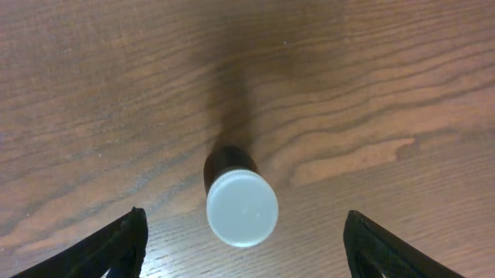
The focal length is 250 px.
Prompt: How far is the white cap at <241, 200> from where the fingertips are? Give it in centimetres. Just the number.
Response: 1.2

